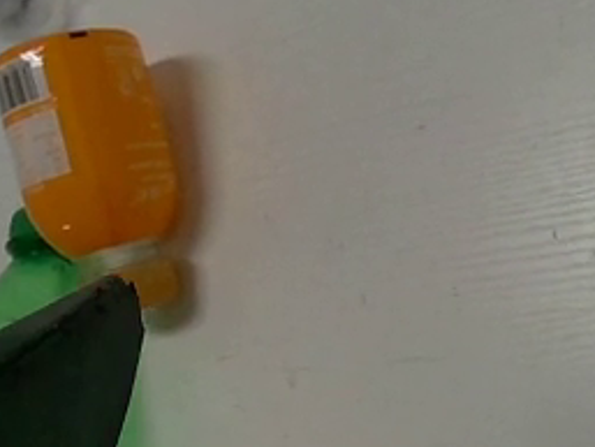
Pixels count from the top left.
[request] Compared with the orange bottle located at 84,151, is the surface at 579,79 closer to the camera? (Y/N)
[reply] Y
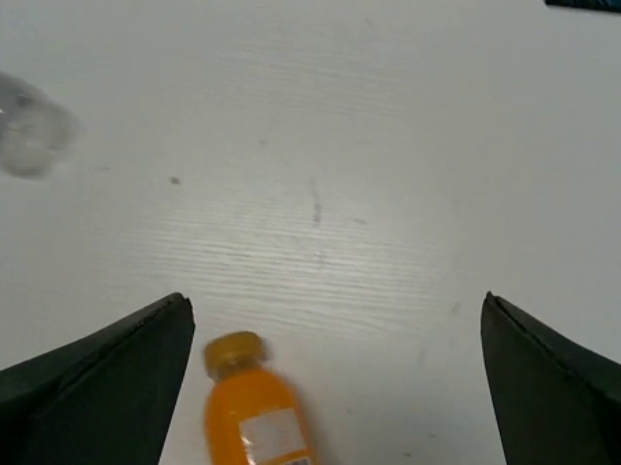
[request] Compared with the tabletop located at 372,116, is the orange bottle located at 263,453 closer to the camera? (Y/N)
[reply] Y
